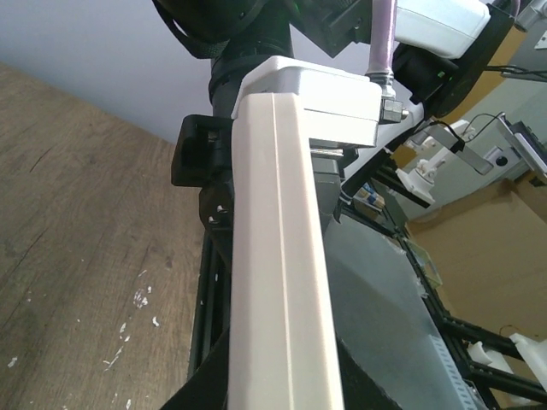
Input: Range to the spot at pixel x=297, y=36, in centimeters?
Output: 62 centimeters
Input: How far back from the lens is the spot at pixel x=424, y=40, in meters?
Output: 0.31 meters
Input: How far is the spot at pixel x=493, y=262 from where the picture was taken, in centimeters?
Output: 299 centimeters
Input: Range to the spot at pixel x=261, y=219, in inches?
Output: 3 inches
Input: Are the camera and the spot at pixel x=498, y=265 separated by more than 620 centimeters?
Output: no
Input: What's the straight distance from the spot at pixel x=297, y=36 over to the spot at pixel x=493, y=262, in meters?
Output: 3.15 meters
